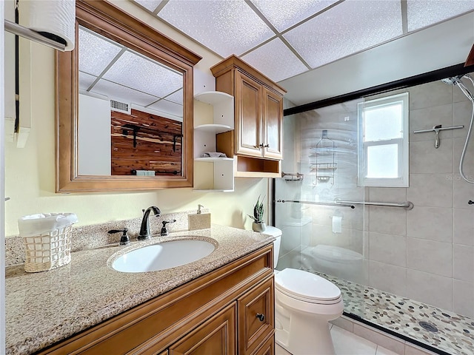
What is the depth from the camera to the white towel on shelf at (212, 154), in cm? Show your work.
Edge pixels: (201, 154), (226, 155)
Physical span across the view ~ 16.1 cm
Apparent span = sqrt((226 - 201)**2 + (155 - 154)**2) = 25 px
Focal length ~ 200 px
Depth = focal length * physical span / apparent span = 200 * 16.1 / 25 = 128.8 cm
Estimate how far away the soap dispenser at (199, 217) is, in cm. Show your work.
Edge pixels: (199, 204), (199, 229)
Physical span across the view ~ 16.6 cm
Apparent span = 229 - 204 = 25 px
Depth = focal length * physical span / apparent span = 200 * 16.6 / 25 = 132.8 cm
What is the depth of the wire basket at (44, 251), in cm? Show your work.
Edge pixels: (25, 271), (72, 225)
Physical span across the view ~ 22.3 cm
Apparent span = sqrt((72 - 25)**2 + (271 - 225)**2) = 66 px
Depth = focal length * physical span / apparent span = 200 * 22.3 / 66 = 67.6 cm
